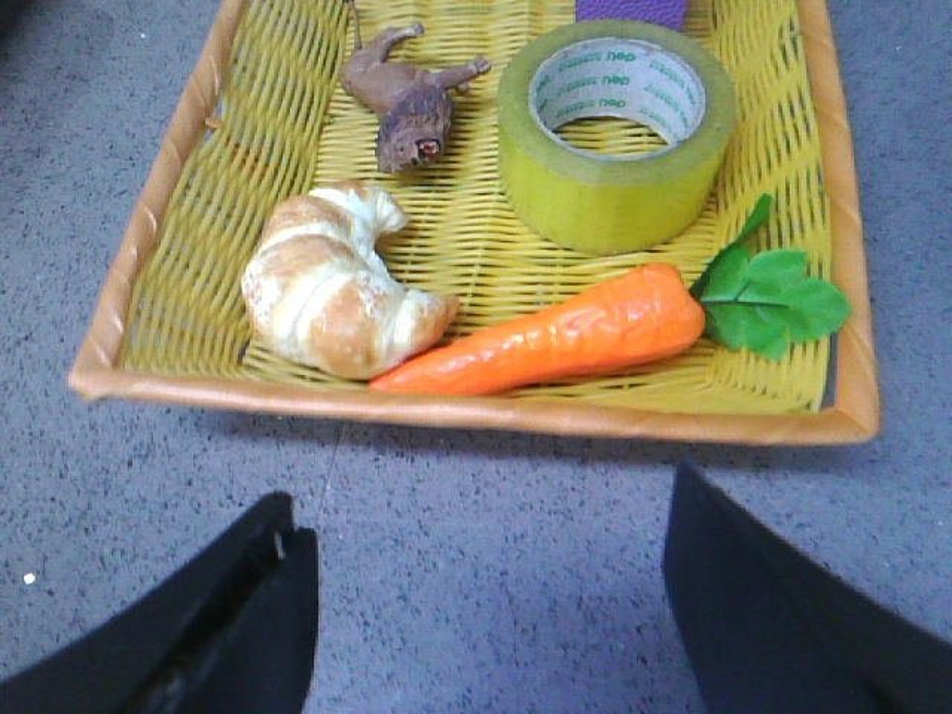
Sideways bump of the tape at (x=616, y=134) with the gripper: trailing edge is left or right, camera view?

left

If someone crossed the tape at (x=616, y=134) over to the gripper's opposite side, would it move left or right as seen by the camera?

left

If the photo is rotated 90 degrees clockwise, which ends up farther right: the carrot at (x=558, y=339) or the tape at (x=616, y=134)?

the tape

